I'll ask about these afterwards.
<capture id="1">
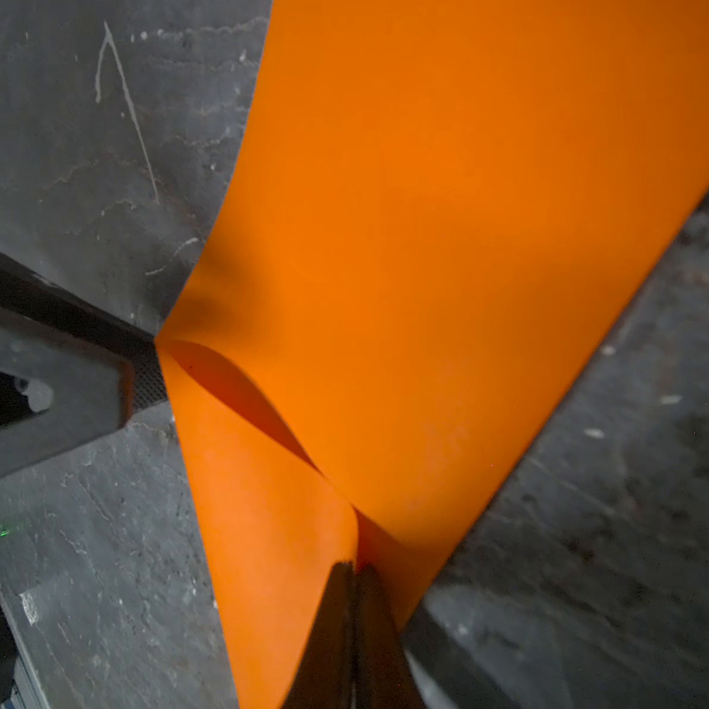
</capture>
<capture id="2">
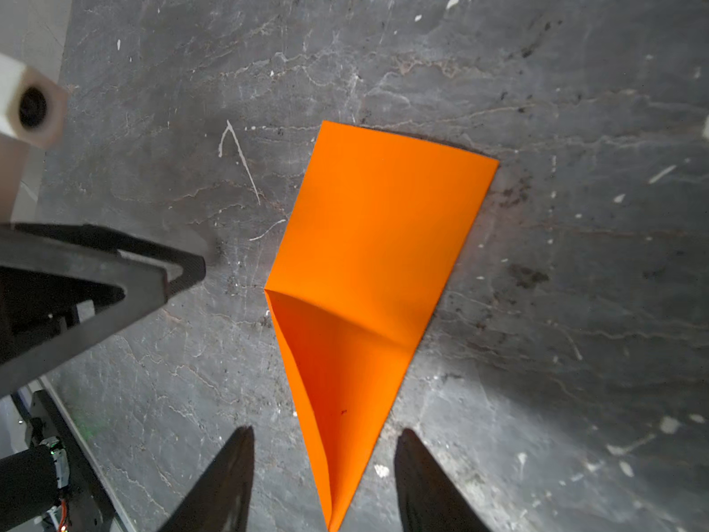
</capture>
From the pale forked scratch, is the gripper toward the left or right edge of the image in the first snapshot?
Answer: right
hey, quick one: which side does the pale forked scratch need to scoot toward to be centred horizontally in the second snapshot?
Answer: right
